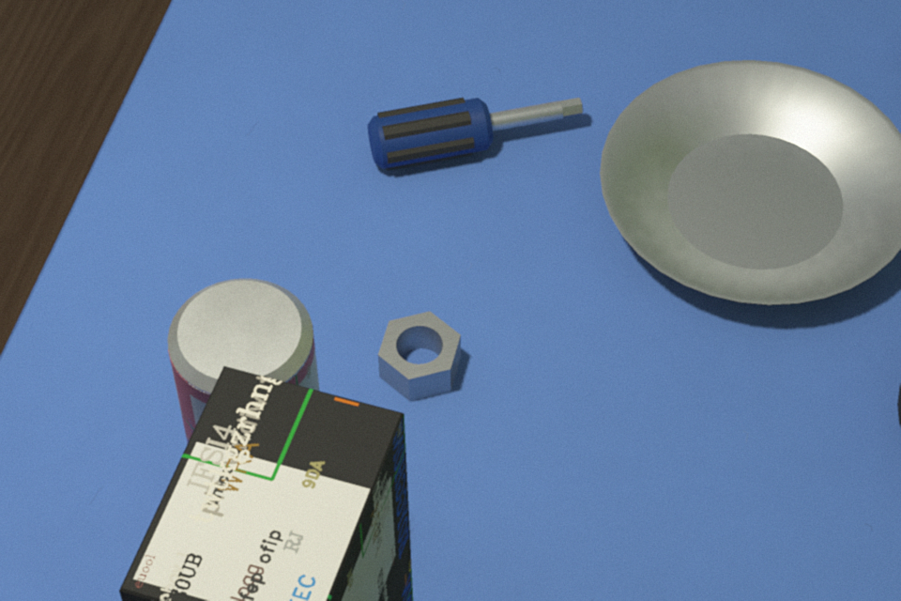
What's the distance between the screwdriver at (450,129) and the nut at (419,337)? I need it in metres. Just the number. 0.110
Tell me the distance from the viewpoint to the surface at (266,553). I need it in metres. Just the number. 0.644
Range to the screwdriver at (450,129)? I need it in metres. Just the number. 0.941
Determine whether the nut at (419,337) is located at a distance greater than 0.4 m from the camera. Answer yes or no. Yes
Give the depth of the surface at (329,559) relative to the camera. I need it in metres. Just the number. 0.642
